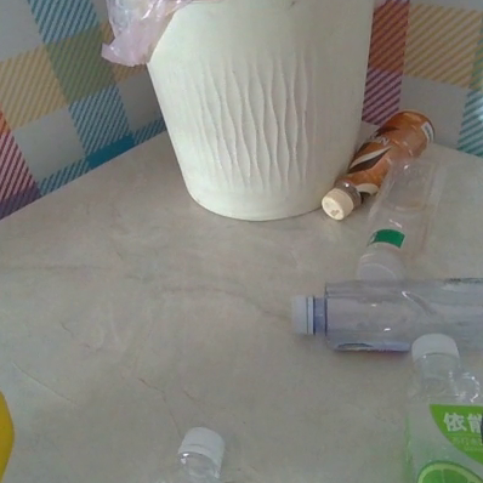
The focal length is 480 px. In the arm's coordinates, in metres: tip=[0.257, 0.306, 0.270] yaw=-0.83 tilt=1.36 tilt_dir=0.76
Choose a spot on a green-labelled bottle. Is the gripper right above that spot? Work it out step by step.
Green-labelled bottle: pixel (452, 444)
Where the gripper would land: below the picture
Offset right in the picture ≈ 0.101 m
Offset up in the picture ≈ 0.089 m
Picture right, in the arm's axes = (cos(yaw), sin(yaw)) = (cos(-0.83), sin(-0.83)) = (0.675, -0.738)
Picture up, in the arm's axes = (-sin(yaw), cos(yaw)) = (0.738, 0.675)
Move = offset right × picture right + offset up × picture up = 0.101 × (0.675, -0.738) + 0.089 × (0.738, 0.675) = (0.134, -0.014) m
New position = tip + move = (0.257, 0.306) + (0.134, -0.014) = (0.391, 0.292) m
Distance to move = √(0.134² + (-0.014)²) = 0.135 m
Lined up (within 0.02 m)? 0.135 ≥ 0.02, so no
